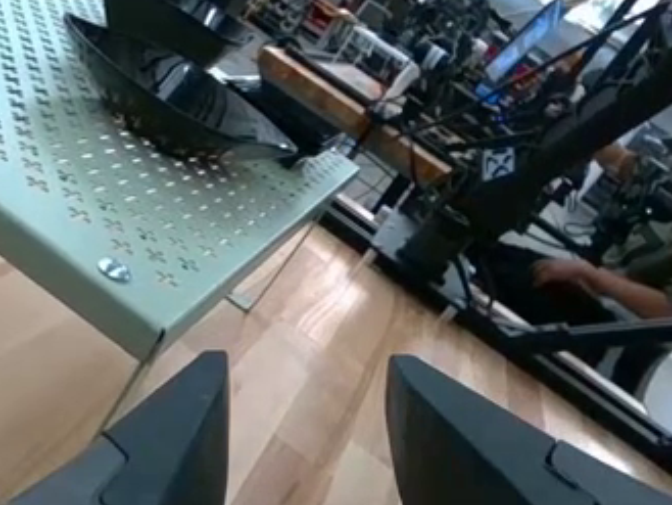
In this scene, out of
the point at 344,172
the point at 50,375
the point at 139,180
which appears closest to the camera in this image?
the point at 139,180

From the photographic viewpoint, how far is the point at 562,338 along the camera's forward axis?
89.7cm

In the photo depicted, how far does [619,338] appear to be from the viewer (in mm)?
876

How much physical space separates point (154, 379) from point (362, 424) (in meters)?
0.170

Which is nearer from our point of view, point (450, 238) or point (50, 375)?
point (50, 375)

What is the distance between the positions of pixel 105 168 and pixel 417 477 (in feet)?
0.596

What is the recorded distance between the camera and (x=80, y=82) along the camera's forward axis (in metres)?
0.297

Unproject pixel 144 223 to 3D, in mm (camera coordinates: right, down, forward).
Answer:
(-64, -10, 216)

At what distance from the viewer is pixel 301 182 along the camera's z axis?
0.367 metres

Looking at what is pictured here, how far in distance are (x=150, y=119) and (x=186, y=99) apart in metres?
0.050

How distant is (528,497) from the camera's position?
0.215ft

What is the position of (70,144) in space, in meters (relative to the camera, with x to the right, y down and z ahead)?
(-0.098, -0.040, 0.235)

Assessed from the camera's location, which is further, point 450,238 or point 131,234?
point 450,238

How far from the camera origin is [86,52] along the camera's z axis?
27.8 cm

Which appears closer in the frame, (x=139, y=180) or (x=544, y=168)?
(x=139, y=180)

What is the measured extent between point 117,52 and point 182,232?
139 millimetres

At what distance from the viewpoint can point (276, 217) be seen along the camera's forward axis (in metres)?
0.293

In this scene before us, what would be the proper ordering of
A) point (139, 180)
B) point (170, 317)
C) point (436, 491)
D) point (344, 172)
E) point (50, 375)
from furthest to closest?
1. point (344, 172)
2. point (50, 375)
3. point (139, 180)
4. point (170, 317)
5. point (436, 491)

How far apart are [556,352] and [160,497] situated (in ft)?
3.139

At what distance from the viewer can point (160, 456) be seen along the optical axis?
67 mm

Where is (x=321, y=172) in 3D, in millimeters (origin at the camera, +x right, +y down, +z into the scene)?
(-10, -49, 411)

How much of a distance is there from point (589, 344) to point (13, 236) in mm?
840

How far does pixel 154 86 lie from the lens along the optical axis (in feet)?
1.057
